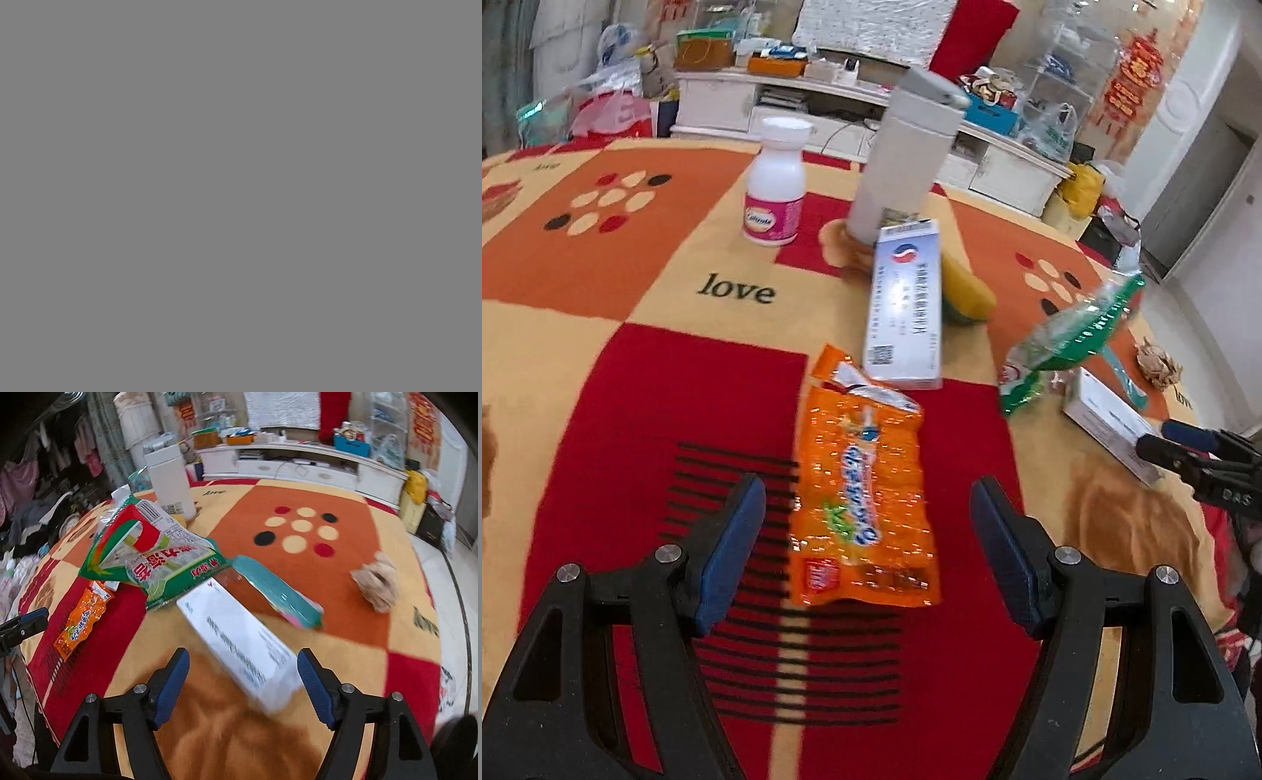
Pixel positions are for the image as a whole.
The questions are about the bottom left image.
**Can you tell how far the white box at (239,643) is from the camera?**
Maybe 13.8 cm.

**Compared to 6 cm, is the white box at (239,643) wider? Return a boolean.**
false

